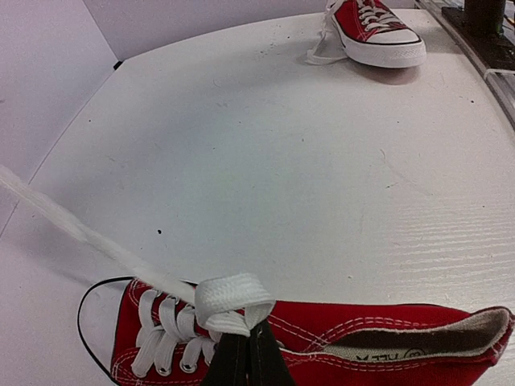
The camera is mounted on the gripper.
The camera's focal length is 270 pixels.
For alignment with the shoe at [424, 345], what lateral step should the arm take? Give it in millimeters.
right: 69
